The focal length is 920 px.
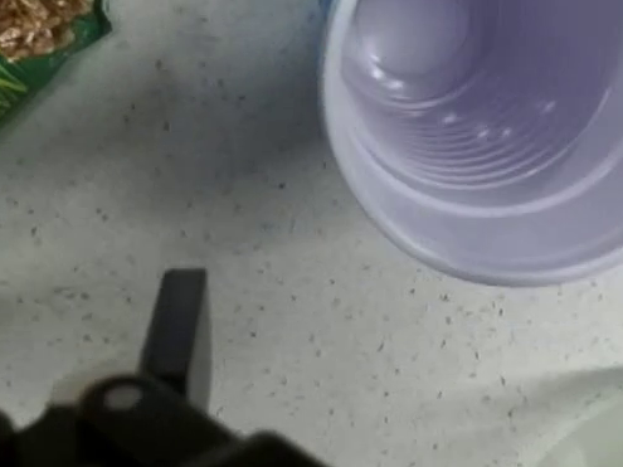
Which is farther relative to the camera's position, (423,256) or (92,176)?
(92,176)

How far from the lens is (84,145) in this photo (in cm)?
30.7

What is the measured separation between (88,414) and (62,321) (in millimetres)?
225

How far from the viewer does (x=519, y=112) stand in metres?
0.279

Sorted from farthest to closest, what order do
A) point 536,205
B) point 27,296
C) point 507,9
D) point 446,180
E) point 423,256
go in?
point 27,296 > point 507,9 > point 446,180 > point 536,205 > point 423,256

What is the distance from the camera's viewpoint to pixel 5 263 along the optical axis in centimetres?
31.7

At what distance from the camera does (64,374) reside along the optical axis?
336mm

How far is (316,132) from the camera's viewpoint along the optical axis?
1.041ft

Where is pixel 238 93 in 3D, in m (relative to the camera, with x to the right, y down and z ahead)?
(-0.025, -0.047, 0.309)

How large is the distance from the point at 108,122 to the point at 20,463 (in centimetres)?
20.7

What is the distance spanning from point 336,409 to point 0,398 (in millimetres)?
126

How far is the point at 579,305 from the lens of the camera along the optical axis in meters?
0.359

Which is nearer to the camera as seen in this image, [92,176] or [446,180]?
[446,180]

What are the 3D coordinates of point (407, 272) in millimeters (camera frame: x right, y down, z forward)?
(35, 14, 343)

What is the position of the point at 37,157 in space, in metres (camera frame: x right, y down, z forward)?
(-0.092, -0.025, 0.306)

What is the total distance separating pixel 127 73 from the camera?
30.1cm

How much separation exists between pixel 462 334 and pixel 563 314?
4.0 cm

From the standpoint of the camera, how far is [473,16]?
300mm

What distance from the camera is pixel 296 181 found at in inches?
12.71

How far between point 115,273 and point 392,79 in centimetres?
11.8

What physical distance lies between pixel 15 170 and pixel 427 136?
137mm

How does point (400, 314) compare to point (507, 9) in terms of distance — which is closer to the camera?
point (507, 9)

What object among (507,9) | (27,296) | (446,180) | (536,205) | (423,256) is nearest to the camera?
(423,256)
